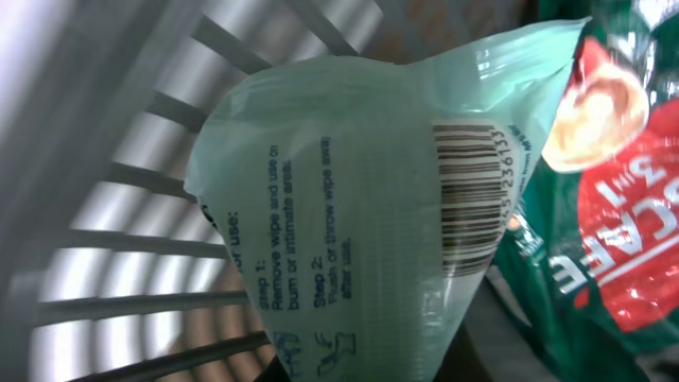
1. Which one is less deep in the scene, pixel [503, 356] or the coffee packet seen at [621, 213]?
the coffee packet seen at [621, 213]
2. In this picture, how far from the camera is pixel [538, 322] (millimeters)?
~192 mm
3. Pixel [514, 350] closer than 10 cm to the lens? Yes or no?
no
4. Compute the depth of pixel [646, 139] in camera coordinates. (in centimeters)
~17.2 cm
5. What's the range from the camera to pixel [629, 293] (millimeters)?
~186 mm
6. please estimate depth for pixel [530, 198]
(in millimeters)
~181 mm
